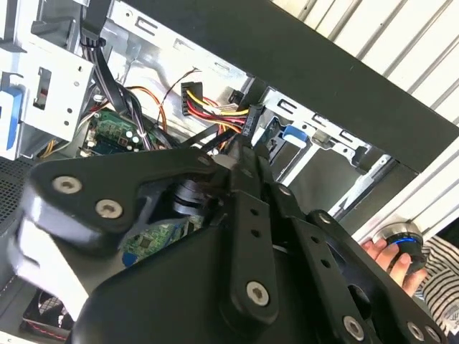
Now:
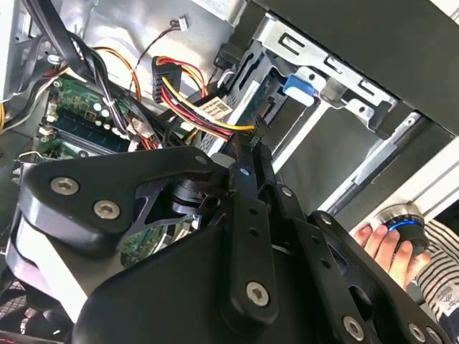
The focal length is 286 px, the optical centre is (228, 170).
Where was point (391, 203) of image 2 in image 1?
[392, 221]
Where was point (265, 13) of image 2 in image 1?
[268, 86]
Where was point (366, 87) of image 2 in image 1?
[346, 136]
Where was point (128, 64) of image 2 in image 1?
[157, 100]
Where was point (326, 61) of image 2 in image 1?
[314, 117]
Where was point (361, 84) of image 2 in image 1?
[341, 134]
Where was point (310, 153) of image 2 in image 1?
[311, 177]
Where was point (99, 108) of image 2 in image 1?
[130, 135]
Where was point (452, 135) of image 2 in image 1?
[417, 172]
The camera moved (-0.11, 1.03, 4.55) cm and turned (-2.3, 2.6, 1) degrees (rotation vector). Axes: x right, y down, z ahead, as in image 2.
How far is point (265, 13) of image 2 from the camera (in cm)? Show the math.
In image 1: (268, 86)
Lens distortion: small
With the camera's turn undone = (268, 86) rotated by (2.3, -2.6, -1) degrees = (254, 73)
Parallax in y = 73 − 13 = 60 px
Pixels from centre = 73 − 170 = -97 px
Depth = (focal length × move down − pixels from centre × move ahead) ÷ parallax = (286 × 1.03 − (-97) × 4.55) ÷ 60 = (294.58 − (-441.35)) ÷ 60 = 735.93 ÷ 60 = 12.3 cm
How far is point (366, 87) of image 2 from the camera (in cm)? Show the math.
In image 1: (346, 136)
Lens distortion: small
With the camera's turn undone = (346, 136) rotated by (2.3, -2.6, -1) degrees = (331, 123)
Parallax in y = 123 − 87 = 36 px
Pixels from centre = 123 − 170 = -47 px
Depth = (focal length × move down − pixels from centre × move ahead) ÷ parallax = (286 × 1.03 − (-47) × 4.55) ÷ 36 = (294.58 − (-213.85)) ÷ 36 = 508.43 ÷ 36 = 14.1 cm
